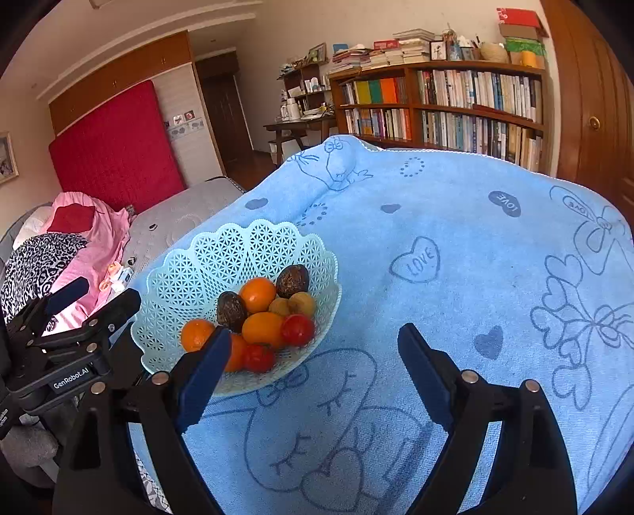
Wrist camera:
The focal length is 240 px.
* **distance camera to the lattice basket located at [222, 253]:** 30.0 centimeters
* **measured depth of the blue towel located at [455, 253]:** 26.4 centimeters
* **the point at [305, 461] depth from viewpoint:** 13.4 centimeters
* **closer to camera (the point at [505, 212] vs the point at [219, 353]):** the point at [219, 353]
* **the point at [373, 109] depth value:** 152.2 centimeters
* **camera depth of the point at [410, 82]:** 106.6 centimeters
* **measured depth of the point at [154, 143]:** 239.4 centimeters
